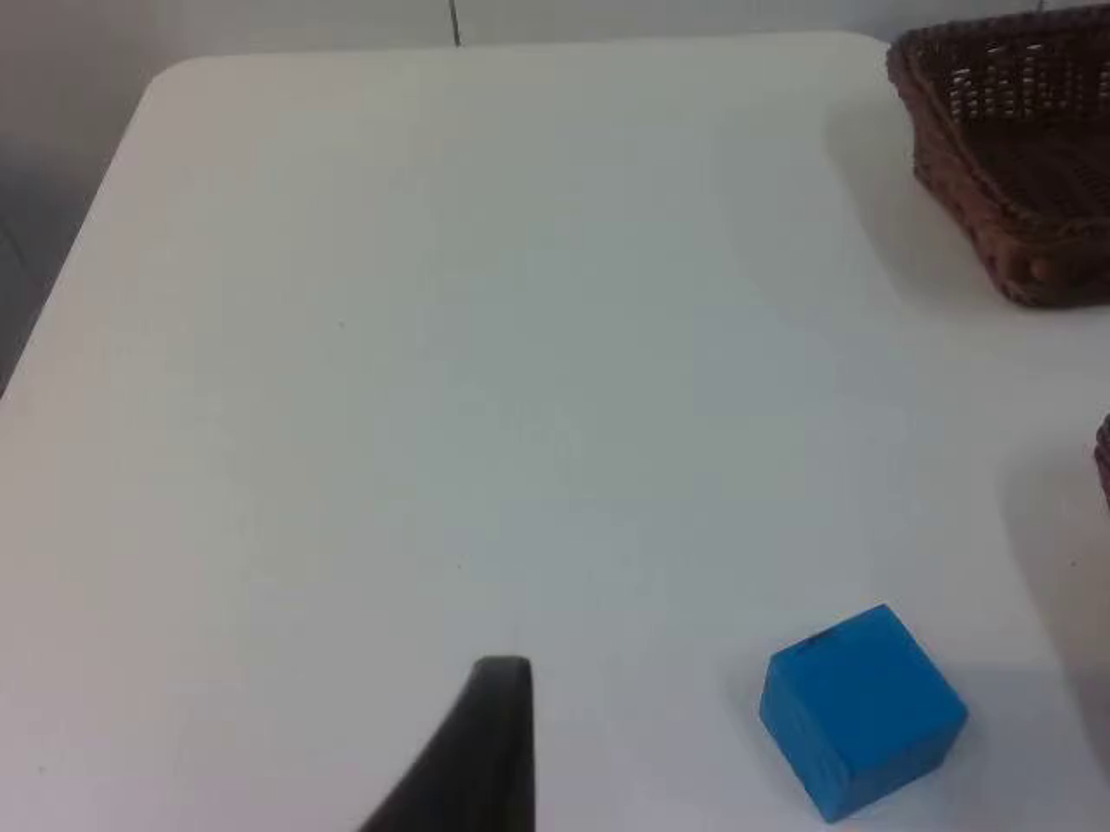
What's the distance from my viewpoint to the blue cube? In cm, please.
about 37.1cm
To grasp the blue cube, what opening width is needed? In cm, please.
about 6.7cm
